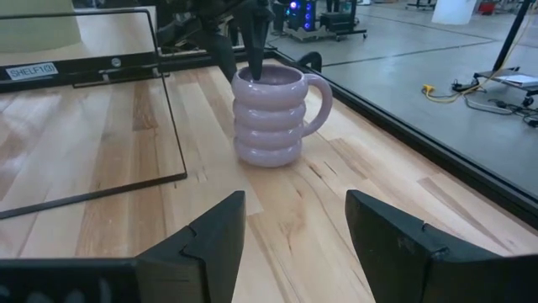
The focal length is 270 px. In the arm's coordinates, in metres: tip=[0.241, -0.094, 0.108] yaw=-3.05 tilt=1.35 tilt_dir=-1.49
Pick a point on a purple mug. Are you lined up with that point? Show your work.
Purple mug: at (270, 106)
Where the gripper would land if lowered vertically: below the picture
Gap right in the picture ≈ -0.008 m
Gap up in the picture ≈ 0.184 m
Picture right, in the arm's axes = (cos(yaw), sin(yaw)) = (cos(-3.05), sin(-3.05)) = (-0.996, -0.091)
Picture up, in the arm's axes = (-sin(yaw), cos(yaw)) = (0.091, -0.996)
Move = gap right * picture right + gap up * picture up = -0.008 * (-0.996, -0.091) + 0.184 * (0.091, -0.996) = (0.025, -0.183) m
New position = tip + move = (0.241, -0.094) + (0.025, -0.183) = (0.266, -0.277) m
Length of the move = sqrt(0.025^2 + (-0.183)^2) = 0.185 m
Lined up (within 0.02 m)? 0.185 >= 0.02, so no
